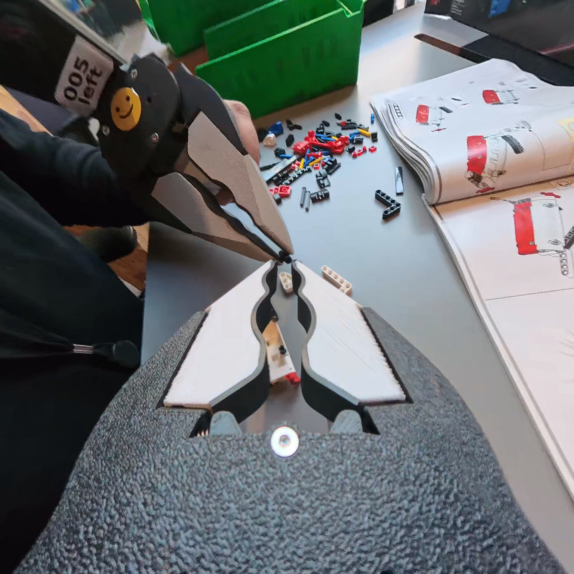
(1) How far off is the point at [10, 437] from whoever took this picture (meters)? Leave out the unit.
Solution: 0.168
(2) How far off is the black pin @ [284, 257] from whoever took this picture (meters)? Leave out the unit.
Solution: 0.155
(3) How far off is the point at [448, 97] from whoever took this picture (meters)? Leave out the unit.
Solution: 0.347
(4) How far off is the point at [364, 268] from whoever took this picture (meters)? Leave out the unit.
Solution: 0.251
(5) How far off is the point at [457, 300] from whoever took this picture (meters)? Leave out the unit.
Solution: 0.211
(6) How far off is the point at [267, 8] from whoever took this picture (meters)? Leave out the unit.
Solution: 0.480
